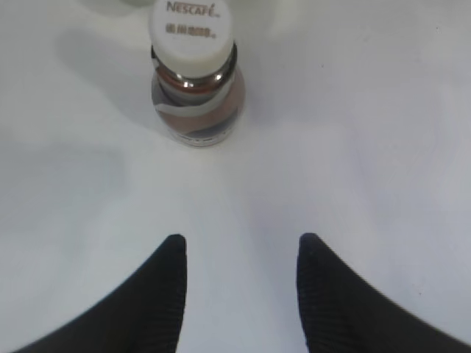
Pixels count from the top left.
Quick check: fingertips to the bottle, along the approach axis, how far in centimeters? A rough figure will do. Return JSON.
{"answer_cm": 6}
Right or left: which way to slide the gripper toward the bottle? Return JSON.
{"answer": "left"}
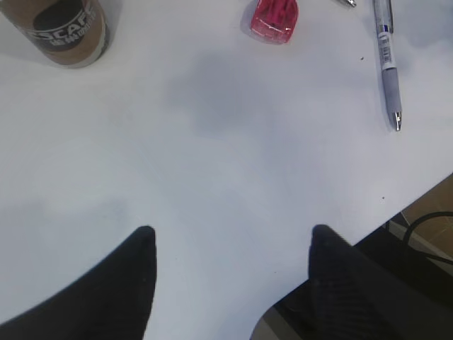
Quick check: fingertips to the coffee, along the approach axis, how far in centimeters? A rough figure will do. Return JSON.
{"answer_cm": 15}
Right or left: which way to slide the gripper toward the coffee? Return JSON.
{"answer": "left"}
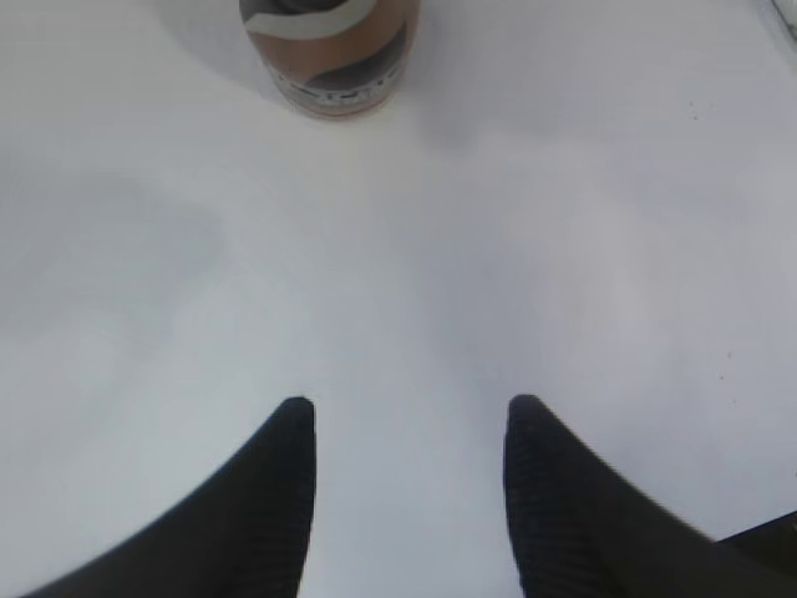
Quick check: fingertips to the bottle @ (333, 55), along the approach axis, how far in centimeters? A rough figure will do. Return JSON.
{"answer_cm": 10}
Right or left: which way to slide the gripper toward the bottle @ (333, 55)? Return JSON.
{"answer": "left"}
